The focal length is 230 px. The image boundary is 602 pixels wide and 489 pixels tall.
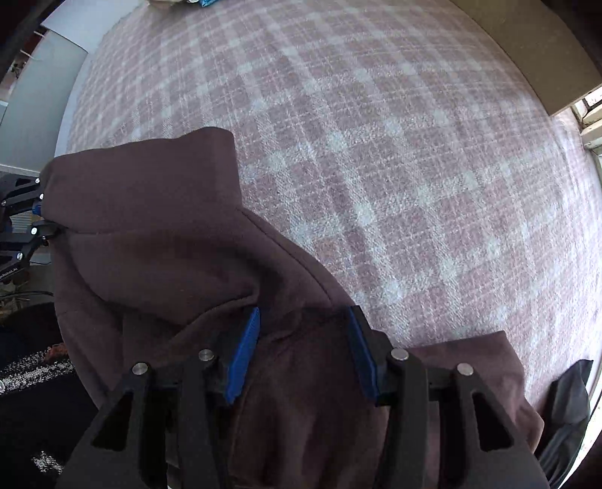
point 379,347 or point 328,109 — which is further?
point 328,109

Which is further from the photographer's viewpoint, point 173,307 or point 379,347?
point 173,307

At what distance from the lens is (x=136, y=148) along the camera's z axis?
0.501ft

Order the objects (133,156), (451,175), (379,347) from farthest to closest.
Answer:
(133,156) > (451,175) > (379,347)

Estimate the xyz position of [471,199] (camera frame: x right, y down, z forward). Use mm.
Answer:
(112, -34, 121)

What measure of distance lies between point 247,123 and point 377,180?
9.9cm

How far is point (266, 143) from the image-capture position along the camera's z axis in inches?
5.59

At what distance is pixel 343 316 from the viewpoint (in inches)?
5.03

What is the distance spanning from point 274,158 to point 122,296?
14.9cm

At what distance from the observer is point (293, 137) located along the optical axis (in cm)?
13.9

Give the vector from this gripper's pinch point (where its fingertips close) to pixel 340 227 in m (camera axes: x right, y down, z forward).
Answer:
(0.021, -0.050, 0.006)

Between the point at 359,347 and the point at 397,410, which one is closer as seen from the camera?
the point at 397,410

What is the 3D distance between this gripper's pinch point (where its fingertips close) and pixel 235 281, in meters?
0.043

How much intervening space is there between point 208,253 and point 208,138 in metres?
0.084

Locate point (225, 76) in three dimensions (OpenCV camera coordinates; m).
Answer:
(-0.065, -0.148, 0.149)

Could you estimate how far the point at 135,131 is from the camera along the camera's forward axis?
0.536ft

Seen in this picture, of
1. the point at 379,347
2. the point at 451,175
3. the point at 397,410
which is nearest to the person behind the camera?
the point at 397,410

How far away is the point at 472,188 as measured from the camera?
4.75 inches

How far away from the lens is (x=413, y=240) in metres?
0.128

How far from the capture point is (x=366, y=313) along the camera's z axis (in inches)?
5.19

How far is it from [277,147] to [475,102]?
165 millimetres

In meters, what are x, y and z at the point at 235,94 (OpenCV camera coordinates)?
(-0.052, -0.123, 0.147)

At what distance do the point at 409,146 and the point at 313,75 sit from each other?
8.9 centimetres

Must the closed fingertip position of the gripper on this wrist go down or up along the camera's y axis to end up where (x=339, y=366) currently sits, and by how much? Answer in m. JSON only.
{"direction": "down", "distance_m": 0.033}

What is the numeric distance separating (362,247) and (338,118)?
86 millimetres

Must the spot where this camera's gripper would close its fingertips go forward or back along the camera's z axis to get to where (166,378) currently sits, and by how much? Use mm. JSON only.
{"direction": "back", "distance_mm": 66}

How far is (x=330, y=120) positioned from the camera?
136 mm
